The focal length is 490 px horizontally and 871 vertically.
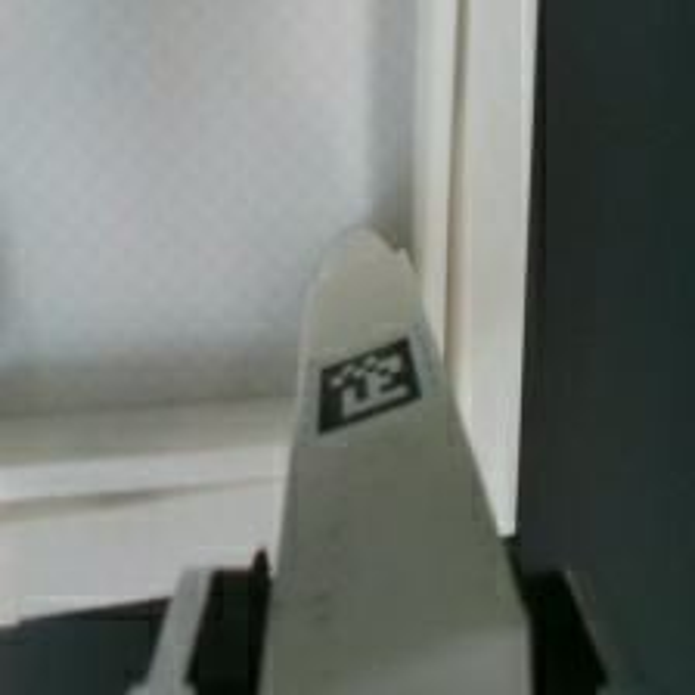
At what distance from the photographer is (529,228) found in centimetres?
18.6

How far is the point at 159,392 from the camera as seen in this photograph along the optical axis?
18.2 cm

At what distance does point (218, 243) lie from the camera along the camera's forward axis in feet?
0.575

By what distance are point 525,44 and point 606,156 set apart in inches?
2.29

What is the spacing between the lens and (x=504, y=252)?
0.158 metres

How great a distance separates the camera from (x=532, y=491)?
8.10 inches

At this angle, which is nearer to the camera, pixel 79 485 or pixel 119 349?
pixel 79 485

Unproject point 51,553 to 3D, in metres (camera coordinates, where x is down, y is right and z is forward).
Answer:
(0.039, -0.098, 0.160)

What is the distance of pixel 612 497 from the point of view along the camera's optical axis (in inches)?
8.25

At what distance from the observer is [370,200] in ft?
0.584

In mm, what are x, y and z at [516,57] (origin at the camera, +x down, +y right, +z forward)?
(-48, 49, 148)

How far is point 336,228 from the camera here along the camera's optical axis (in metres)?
0.178

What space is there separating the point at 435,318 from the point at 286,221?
0.057 meters

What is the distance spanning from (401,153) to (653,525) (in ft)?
0.477

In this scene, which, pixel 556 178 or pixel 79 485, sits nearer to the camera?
pixel 79 485

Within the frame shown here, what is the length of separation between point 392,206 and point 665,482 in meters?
0.138

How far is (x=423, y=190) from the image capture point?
0.526ft

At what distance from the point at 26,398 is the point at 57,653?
63 millimetres

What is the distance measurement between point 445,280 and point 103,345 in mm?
122

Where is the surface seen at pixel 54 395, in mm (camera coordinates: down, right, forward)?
(11, -108, 178)
